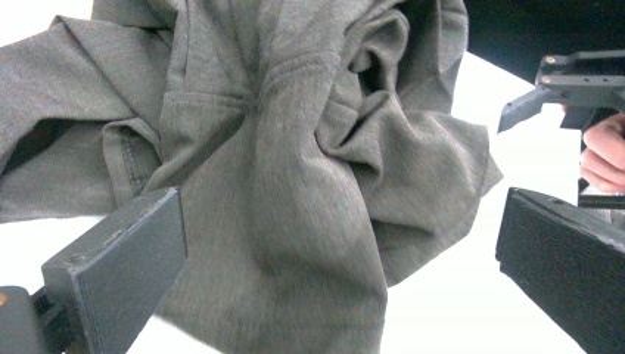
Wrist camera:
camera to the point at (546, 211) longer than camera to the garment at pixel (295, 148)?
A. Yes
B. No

B. No

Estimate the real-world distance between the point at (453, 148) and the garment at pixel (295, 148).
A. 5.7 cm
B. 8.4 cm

B. 8.4 cm

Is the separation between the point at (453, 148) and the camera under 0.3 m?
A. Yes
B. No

A. Yes

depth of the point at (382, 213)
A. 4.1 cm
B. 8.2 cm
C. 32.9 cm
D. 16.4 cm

D. 16.4 cm

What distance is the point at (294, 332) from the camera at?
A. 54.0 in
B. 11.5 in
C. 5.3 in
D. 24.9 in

C. 5.3 in

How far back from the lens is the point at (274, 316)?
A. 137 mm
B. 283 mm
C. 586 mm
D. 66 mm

A. 137 mm

